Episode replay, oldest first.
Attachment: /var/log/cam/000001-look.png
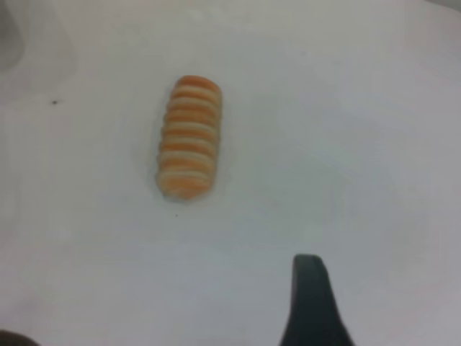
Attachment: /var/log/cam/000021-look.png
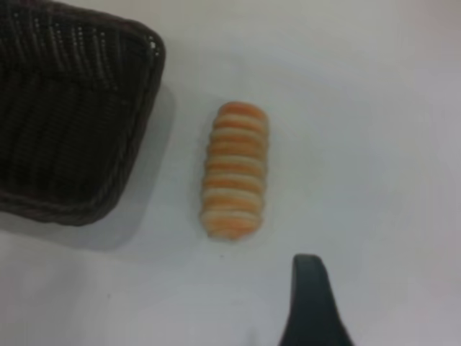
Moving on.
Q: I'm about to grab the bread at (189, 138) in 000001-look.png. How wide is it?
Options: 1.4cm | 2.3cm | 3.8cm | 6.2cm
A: 6.2cm
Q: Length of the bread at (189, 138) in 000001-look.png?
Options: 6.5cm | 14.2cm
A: 14.2cm
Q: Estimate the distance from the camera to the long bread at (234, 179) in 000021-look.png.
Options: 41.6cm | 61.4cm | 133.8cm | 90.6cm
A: 41.6cm
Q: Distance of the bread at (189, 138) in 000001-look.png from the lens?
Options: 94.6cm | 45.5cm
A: 45.5cm
